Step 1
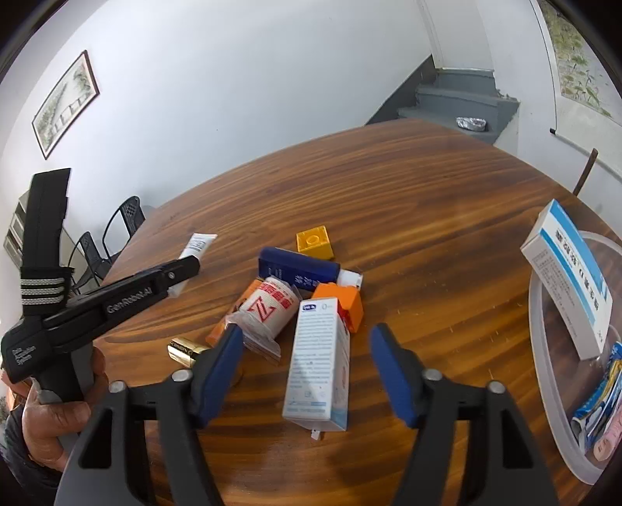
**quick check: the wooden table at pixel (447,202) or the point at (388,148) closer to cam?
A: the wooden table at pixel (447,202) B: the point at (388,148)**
A

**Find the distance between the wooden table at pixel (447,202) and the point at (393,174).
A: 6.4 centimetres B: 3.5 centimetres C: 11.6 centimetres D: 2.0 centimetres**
C

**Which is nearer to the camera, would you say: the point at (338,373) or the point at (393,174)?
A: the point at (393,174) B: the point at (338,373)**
B

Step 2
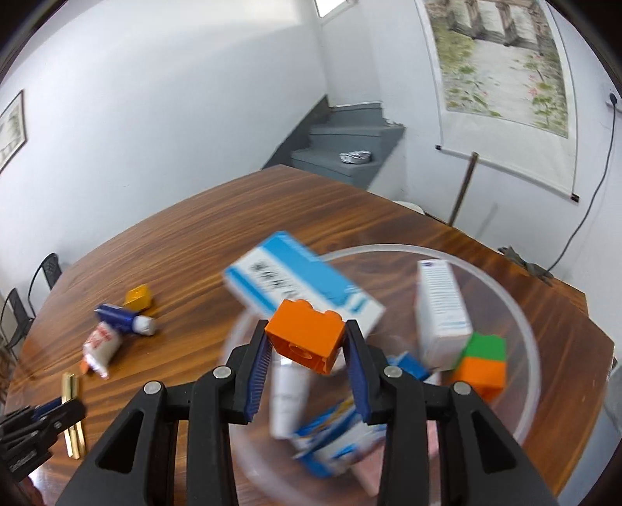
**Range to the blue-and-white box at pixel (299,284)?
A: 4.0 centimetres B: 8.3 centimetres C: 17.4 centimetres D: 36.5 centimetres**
C

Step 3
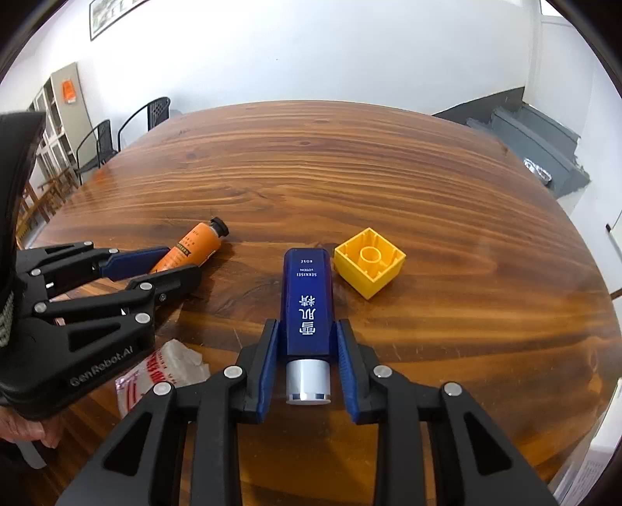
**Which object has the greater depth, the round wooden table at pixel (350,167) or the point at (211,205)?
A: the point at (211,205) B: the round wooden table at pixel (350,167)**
B

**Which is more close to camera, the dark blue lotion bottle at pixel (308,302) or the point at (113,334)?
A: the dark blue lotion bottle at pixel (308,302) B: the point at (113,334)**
B

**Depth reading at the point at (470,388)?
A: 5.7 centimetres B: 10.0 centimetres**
B

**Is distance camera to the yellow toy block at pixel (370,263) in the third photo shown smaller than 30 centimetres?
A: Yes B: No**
A

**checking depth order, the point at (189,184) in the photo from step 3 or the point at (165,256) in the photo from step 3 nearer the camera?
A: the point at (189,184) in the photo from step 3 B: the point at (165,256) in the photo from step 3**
B

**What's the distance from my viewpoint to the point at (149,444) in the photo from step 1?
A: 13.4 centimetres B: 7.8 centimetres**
A

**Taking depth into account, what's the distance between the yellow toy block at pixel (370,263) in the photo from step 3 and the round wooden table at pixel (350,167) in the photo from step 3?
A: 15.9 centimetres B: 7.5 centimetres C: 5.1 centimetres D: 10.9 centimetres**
A

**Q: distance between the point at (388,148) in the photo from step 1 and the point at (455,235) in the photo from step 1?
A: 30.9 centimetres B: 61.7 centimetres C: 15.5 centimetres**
A

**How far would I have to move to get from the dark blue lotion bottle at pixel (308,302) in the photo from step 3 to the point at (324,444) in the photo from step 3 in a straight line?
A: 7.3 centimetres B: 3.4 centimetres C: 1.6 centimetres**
A

